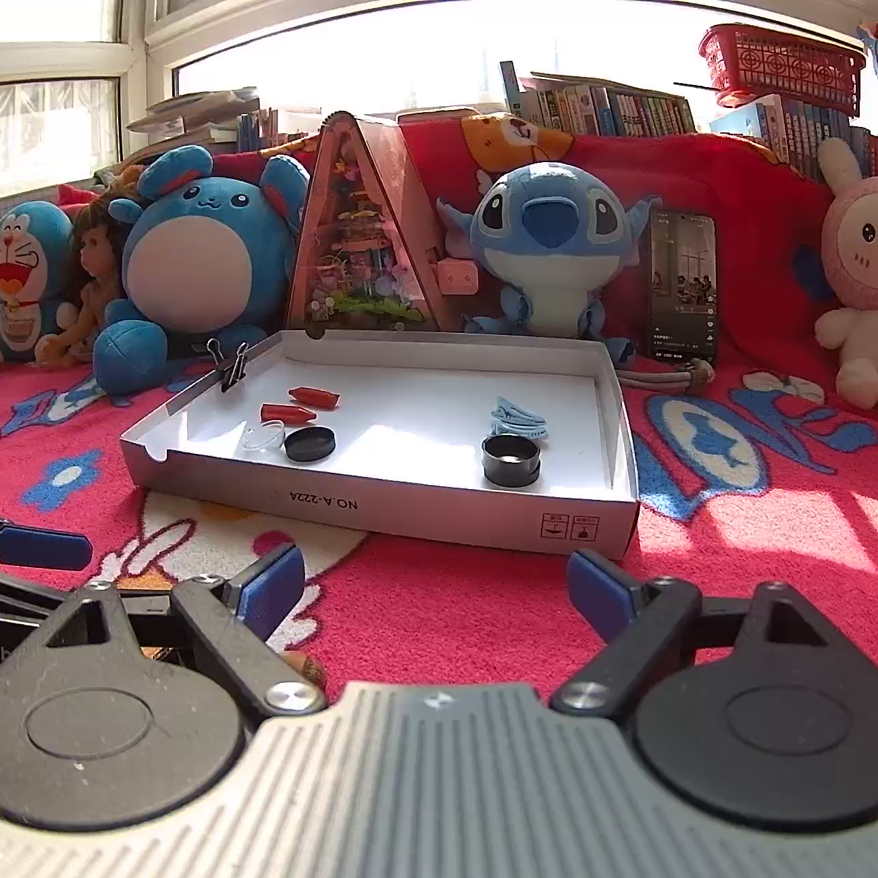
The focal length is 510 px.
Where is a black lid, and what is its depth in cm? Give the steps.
Pixel: (310, 444)
Edges: (285, 451), (335, 438)
Apparent size = √((335 − 285)² + (451 − 438)²) = 52 px
True size ≈ 3.3 cm
Depth = focal length × true size ÷ apparent size = 510 × 3.3 ÷ 52 = 32.4 cm
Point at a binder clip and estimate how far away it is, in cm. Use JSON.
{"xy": [231, 369], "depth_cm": 37.9}
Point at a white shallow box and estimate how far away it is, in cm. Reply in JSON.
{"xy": [379, 504], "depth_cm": 23.9}
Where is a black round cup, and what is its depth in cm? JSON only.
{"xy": [511, 461], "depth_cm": 27.4}
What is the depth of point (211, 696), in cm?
5.3
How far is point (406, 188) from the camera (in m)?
0.457
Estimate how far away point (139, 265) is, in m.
0.443
